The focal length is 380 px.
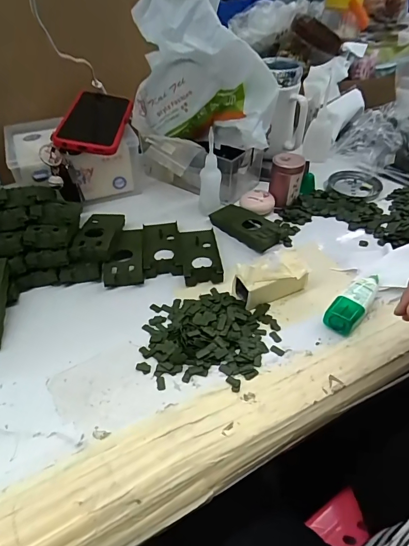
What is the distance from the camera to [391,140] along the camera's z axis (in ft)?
2.049

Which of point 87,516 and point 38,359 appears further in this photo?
point 38,359

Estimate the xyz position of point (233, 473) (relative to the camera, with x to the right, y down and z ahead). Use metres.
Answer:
(0.024, 0.165, 0.300)

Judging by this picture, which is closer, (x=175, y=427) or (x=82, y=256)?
(x=175, y=427)

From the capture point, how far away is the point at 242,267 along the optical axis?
1.328 ft

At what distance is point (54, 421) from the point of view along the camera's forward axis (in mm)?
322

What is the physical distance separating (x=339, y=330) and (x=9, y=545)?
1.102 ft

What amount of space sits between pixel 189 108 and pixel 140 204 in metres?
0.149

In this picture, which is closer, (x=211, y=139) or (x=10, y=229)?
(x=10, y=229)

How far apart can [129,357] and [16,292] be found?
166mm

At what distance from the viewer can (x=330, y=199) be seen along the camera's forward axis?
56.9cm

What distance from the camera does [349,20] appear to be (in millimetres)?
1113

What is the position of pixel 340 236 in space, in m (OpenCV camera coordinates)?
(0.182, -0.048, 0.524)

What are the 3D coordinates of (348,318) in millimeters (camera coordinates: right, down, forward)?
(144, 47, 381)

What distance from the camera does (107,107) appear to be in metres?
0.639

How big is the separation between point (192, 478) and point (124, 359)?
0.135 metres

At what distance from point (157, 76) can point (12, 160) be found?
221mm

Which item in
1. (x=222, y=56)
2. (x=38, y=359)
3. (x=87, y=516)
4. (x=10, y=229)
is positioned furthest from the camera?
(x=222, y=56)

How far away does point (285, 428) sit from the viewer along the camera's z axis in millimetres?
320

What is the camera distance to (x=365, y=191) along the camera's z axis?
0.611 meters

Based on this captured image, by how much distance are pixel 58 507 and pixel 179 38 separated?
494 mm

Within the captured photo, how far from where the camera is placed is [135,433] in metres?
0.307

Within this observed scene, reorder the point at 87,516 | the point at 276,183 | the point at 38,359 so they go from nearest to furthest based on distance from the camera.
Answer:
the point at 87,516
the point at 38,359
the point at 276,183
